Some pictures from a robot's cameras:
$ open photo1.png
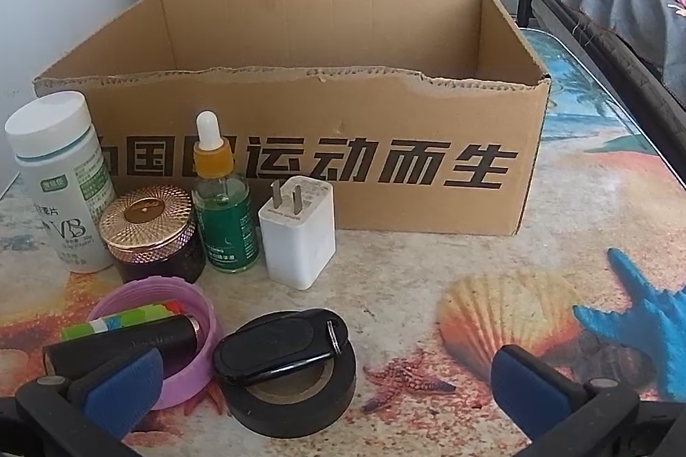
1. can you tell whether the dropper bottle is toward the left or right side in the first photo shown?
left
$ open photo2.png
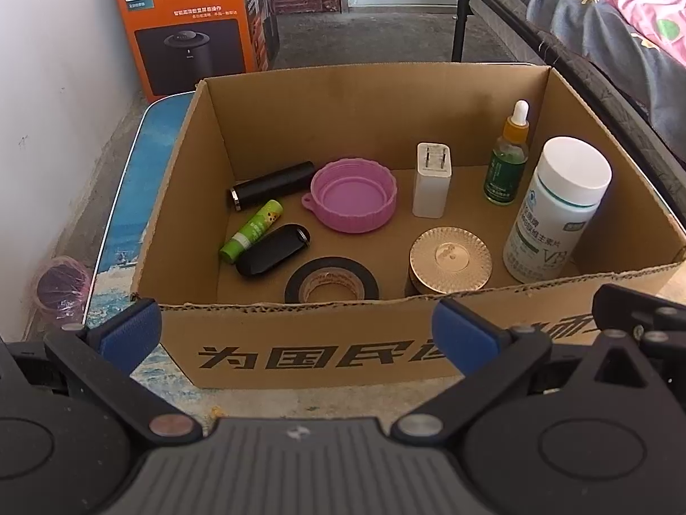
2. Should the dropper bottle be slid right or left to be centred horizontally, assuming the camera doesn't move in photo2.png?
left
